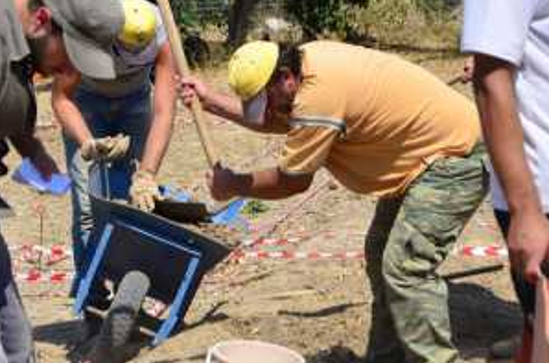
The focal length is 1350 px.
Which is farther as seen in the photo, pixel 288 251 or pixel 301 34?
pixel 301 34

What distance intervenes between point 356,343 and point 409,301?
1326 millimetres

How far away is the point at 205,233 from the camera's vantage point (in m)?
6.54

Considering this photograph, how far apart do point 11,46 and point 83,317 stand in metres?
3.35

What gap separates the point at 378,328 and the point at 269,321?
1.30 metres

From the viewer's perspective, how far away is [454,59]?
18.1 metres

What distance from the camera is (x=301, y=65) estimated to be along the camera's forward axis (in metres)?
5.03

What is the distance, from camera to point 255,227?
10.4 m

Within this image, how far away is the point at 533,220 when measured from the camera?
122 inches

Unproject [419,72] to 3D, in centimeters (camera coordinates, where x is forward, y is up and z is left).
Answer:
(538, 43, -58)

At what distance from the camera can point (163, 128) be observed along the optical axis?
6455 millimetres

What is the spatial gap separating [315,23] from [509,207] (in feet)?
59.3

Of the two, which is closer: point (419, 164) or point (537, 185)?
point (537, 185)

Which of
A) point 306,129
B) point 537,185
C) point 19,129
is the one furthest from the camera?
point 306,129

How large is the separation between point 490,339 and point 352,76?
2054mm

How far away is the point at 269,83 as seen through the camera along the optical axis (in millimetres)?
4982

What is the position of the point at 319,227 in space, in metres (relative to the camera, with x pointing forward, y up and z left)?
(10.12, -0.35, -0.34)

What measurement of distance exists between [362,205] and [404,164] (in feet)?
17.6

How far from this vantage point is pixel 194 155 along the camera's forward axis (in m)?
13.3

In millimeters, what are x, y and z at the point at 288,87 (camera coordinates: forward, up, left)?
(5009, 350, -51)

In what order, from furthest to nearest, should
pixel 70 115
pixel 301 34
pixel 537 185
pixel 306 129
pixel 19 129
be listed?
1. pixel 301 34
2. pixel 70 115
3. pixel 306 129
4. pixel 19 129
5. pixel 537 185

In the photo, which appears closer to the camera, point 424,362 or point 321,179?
point 424,362

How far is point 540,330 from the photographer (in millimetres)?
2985
